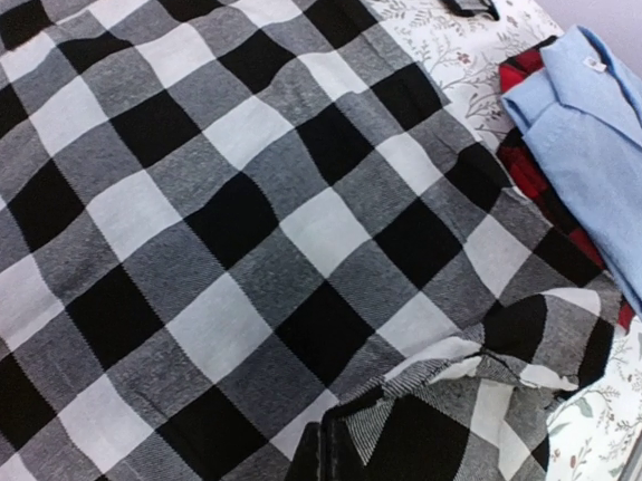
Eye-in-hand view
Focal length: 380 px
Q: is point (586, 368) more distant from the lens than point (366, 83)
True or false?
A: false
Q: is point (131, 35) more distant from the lens than point (40, 109)
True or false?
A: true
Q: is point (604, 6) more distant from the lens than point (610, 93)
True or false?
A: true
